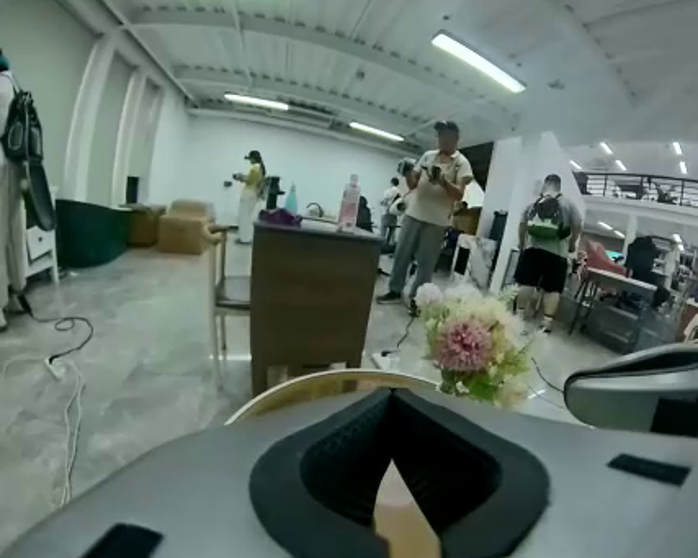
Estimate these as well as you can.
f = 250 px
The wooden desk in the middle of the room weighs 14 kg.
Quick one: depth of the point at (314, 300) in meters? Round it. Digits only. 0.9
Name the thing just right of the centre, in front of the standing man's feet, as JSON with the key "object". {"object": "bouquet of flowers"}
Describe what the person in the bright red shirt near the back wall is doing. The person near the back wall is wearing a yellow top, not a red one, and is standing holding something in front of them.
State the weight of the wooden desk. The wooden desk weighs 14 kg.
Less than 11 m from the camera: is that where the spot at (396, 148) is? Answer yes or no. yes
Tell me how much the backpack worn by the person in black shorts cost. Can't tell from the photo.
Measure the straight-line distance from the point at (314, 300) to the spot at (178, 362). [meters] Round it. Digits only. 0.8
